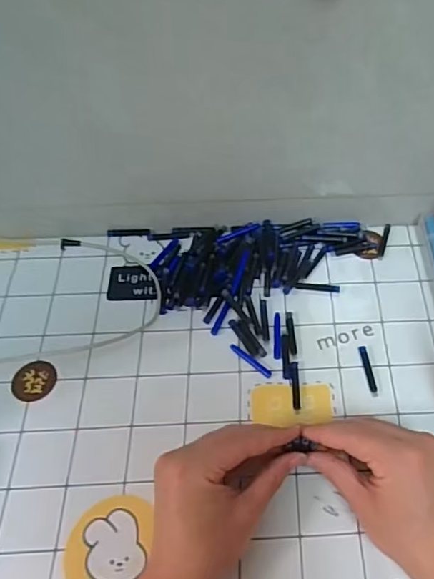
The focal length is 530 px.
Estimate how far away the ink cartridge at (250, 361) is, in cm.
50.5
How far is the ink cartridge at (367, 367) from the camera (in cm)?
50.4
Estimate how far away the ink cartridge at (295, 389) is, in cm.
49.1
